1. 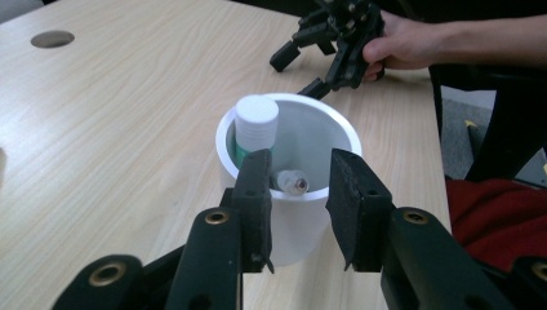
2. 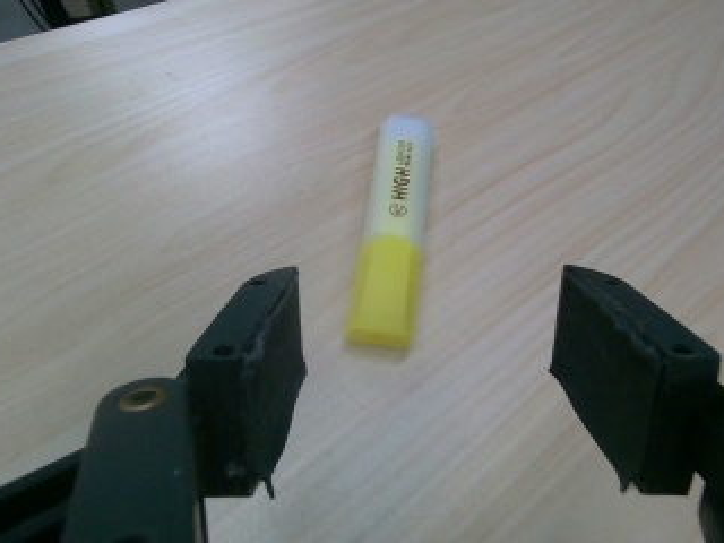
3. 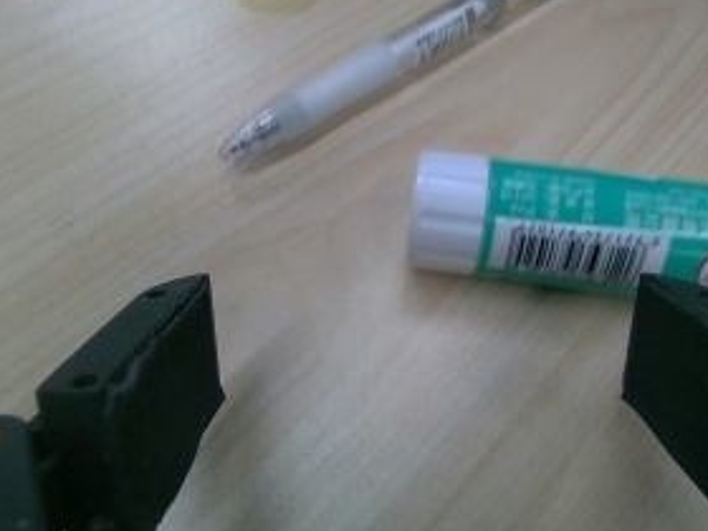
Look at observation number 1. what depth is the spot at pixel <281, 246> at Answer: 0.181 m from the camera.
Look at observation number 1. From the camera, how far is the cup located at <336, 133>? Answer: 0.185 m or so.
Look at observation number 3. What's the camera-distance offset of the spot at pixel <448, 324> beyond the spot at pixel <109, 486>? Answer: Close to 0.057 m.
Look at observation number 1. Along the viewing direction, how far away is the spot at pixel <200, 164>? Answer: Looks like 0.263 m.
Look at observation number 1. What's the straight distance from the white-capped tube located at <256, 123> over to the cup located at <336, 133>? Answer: About 0.058 m apart.
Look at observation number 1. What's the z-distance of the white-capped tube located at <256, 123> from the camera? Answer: About 0.158 m.
